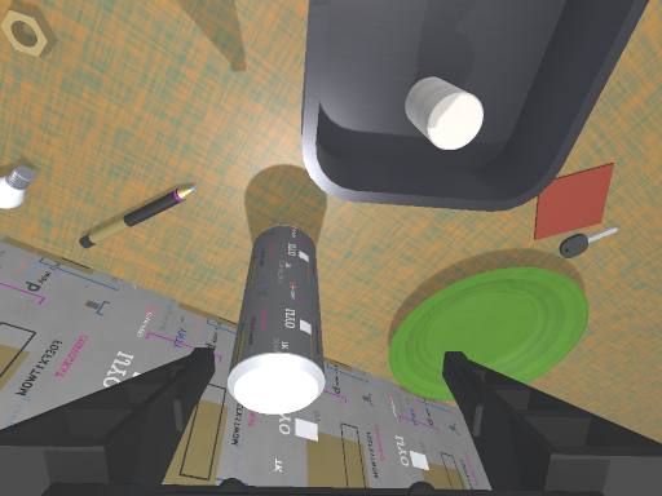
Is the surface at (362, 406) located more distant from the camera compared to the cylinder at (444, 113)? Answer yes or no. -> yes
Is the can at (279, 326) located more distant from the camera compared to the bulb at (16, 186)? Answer yes or no. -> no
Is the bin at (472, 49) located more distant from the camera compared to the pen at (135, 217)? Answer yes or no. -> no
Is the plate at (490, 327) located more distant from the camera compared to the nut at (20, 36)? Answer yes or no. -> yes
Is the tile at (573, 202) located more distant from the camera compared to the surface at (89, 320)? Answer yes or no. -> no
Is the surface at (585, 348) located more distant from the camera compared to the surface at (109, 341)? Answer yes or no. -> no
